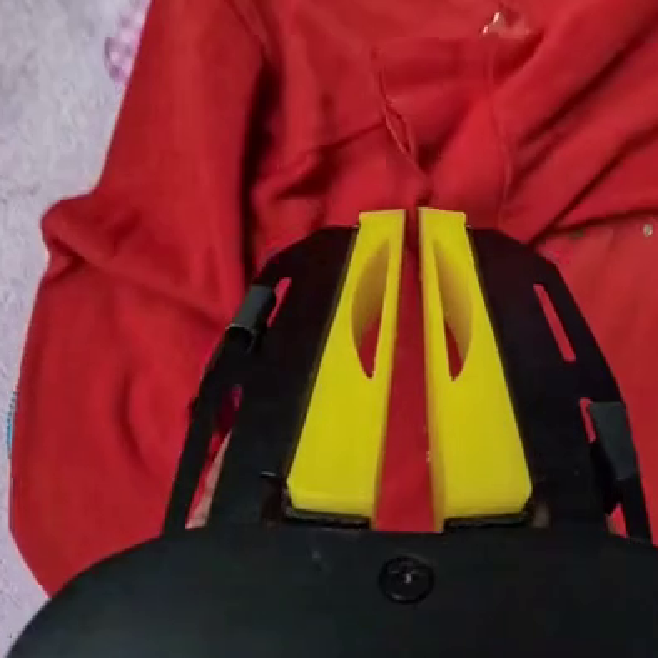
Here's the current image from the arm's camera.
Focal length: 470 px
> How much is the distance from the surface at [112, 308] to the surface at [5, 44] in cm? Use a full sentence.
The 3D distance between the surface at [112, 308] and the surface at [5, 44] comes to 12.2 cm.
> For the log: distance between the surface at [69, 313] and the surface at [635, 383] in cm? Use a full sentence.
As the crow flies, the surface at [69, 313] to the surface at [635, 383] is 25.8 cm.
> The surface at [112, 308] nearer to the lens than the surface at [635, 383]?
Yes
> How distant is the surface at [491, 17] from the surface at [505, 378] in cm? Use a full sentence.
Going straight from the surface at [505, 378] to the surface at [491, 17] covers 16.3 cm.
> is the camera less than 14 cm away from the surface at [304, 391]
Yes
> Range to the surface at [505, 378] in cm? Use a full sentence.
The surface at [505, 378] has a depth from the camera of 8.0 cm.
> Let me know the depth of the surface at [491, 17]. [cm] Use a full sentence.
The surface at [491, 17] is at a depth of 15.9 cm.
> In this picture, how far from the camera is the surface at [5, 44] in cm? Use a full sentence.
The z-distance from the camera to the surface at [5, 44] is 15.0 cm.
